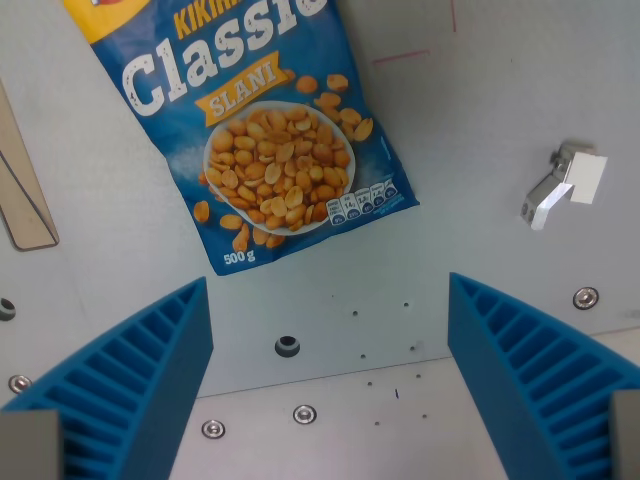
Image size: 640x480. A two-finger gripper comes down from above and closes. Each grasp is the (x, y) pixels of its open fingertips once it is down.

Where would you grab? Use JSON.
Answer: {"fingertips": [[530, 171], [596, 206]]}

